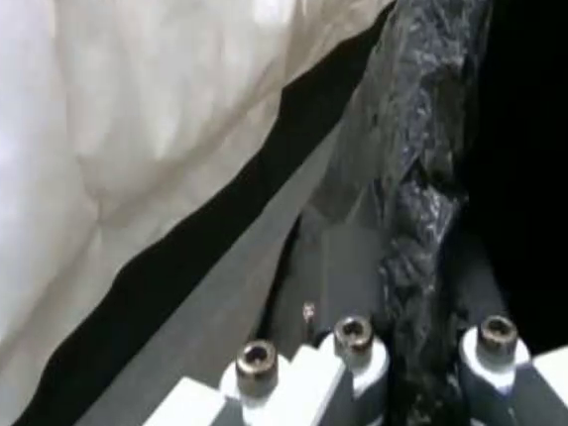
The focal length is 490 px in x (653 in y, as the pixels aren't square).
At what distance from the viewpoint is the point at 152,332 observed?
1.580 ft

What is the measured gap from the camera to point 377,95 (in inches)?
4.86

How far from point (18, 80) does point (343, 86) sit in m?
0.536

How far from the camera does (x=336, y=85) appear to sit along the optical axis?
0.729 m

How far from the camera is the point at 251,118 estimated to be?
46.6 centimetres

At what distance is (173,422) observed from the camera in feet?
0.255

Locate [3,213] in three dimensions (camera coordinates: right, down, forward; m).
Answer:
(-0.152, 0.000, 0.287)

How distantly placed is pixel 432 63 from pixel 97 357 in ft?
1.261

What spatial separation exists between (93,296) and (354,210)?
1.010 feet

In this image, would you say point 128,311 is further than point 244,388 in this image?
Yes

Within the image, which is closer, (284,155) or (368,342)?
(368,342)

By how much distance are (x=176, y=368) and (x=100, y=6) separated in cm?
26.6

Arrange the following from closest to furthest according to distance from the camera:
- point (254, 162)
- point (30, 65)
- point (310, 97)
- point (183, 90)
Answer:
point (30, 65)
point (183, 90)
point (254, 162)
point (310, 97)

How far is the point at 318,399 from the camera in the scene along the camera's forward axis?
0.077 m

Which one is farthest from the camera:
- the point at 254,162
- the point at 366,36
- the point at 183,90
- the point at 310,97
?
the point at 366,36

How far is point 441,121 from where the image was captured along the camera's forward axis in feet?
0.351

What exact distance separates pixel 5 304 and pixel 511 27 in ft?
0.934

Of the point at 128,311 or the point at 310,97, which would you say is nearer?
the point at 128,311

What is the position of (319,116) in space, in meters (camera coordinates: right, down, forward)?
(0.054, -0.105, 0.704)

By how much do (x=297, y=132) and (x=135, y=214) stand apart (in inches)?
12.05

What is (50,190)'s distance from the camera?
31.1cm

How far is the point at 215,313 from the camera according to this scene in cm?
52.7

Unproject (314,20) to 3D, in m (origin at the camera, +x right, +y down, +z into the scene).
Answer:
(0.035, -0.158, 0.530)
